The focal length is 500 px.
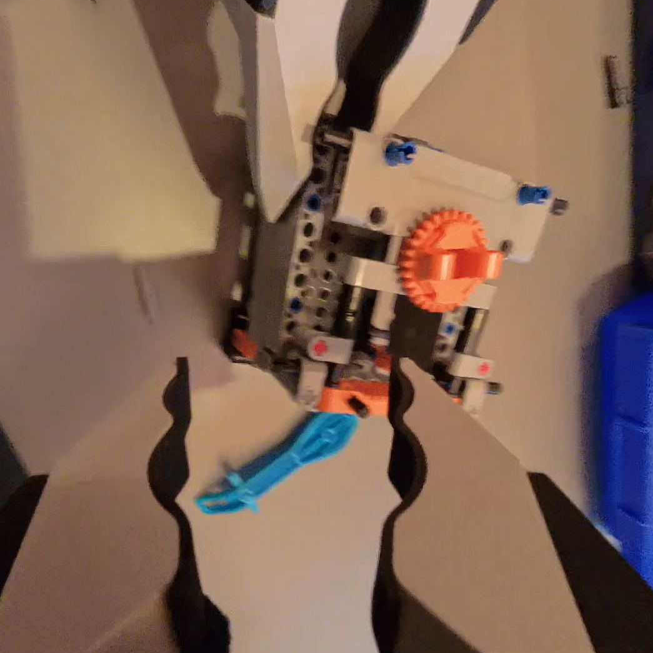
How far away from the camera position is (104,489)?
0.263 ft

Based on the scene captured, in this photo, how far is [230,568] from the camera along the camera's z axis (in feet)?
0.876

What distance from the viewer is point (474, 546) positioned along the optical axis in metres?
0.074

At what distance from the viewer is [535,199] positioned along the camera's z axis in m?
0.165

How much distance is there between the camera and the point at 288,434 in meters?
0.265

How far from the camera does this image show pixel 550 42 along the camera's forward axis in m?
0.279

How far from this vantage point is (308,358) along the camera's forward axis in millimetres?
159

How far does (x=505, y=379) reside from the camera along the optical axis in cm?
31.9

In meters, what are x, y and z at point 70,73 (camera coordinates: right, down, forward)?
(-0.095, -0.088, 0.197)

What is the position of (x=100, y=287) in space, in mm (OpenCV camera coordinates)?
(-98, -13, 214)

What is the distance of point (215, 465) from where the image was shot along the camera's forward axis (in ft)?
0.824
